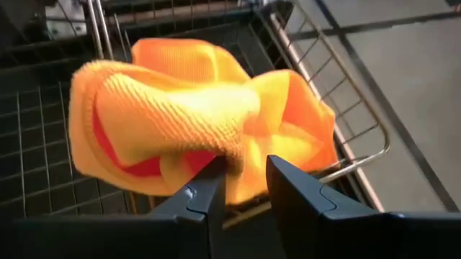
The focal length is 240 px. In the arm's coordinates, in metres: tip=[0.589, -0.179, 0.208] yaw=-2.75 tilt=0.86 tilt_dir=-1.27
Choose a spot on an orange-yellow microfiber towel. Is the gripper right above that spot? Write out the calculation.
Orange-yellow microfiber towel: pixel (171, 110)
Where the gripper would land: (219, 221)
Error right in the picture ~ -0.037 m
Error up in the picture ~ 0.020 m
Picture right, in the arm's axes = (cos(yaw), sin(yaw)) = (cos(-2.75), sin(-2.75)) = (-0.924, -0.382)
Picture up, in the arm's axes = (-sin(yaw), cos(yaw)) = (0.382, -0.924)
Move = error right * picture right + error up * picture up = -0.037 * (-0.924, -0.382) + 0.020 * (0.382, -0.924) = (0.042, -0.004) m
Goal = tip + move = (0.589, -0.179) + (0.042, -0.004) = (0.631, -0.183) m
Length of the move = sqrt(0.042**2 + (-0.004)**2) = 0.042 m
Lined up (within 0.02 m)? 0.042 >= 0.02, so no
